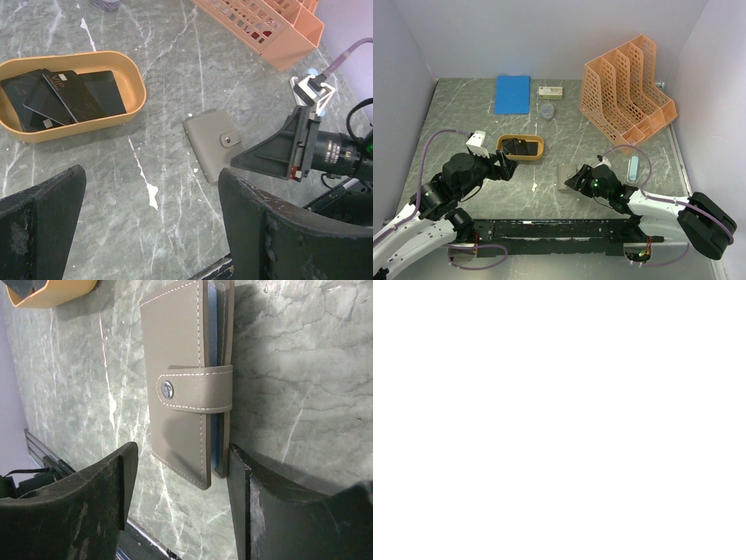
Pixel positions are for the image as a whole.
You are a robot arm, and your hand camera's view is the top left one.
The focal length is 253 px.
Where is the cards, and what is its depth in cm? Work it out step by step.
Pixel: (61, 96)
Opposite edges: (12, 105), (116, 84)
Apparent size = √((116 − 12)² + (105 − 84)²) = 106 px
Actual size ≈ 14.6 cm
Distance from the camera = focal length × actual size / apparent size = 253 × 14.6 / 106 = 34.8 cm
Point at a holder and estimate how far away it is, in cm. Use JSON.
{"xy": [212, 143], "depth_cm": 40.3}
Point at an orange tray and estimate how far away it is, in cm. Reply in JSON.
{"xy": [68, 133], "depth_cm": 32.1}
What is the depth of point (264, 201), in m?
0.093
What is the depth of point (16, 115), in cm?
31.7
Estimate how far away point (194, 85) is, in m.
0.452
